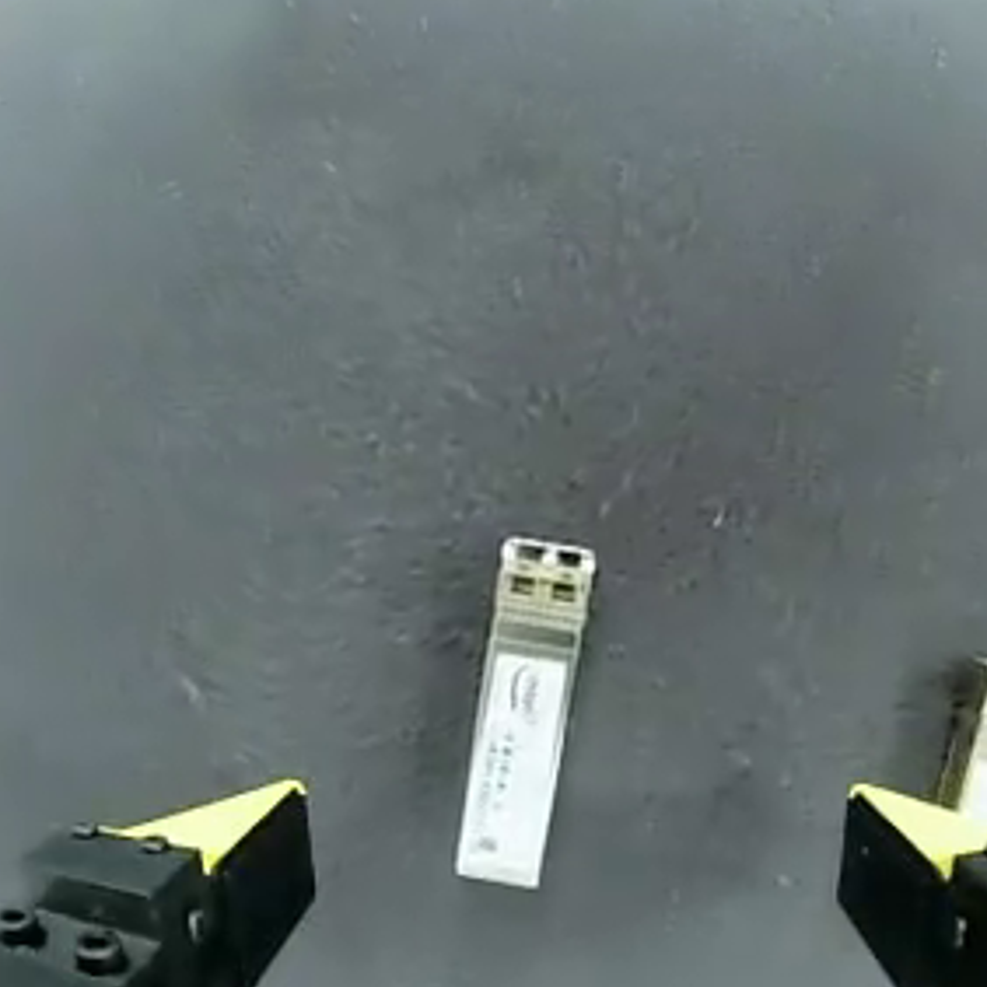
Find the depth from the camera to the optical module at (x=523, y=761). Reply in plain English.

Relative to the camera, the optical module at (x=523, y=761) sits at a depth of 108 millimeters.

